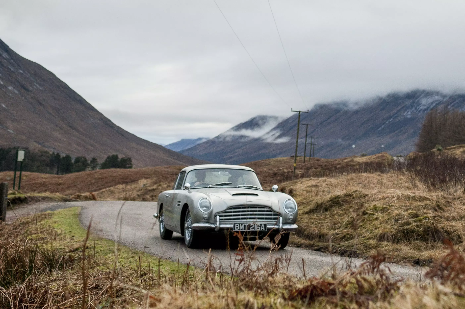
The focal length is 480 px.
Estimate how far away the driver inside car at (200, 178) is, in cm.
1043.8
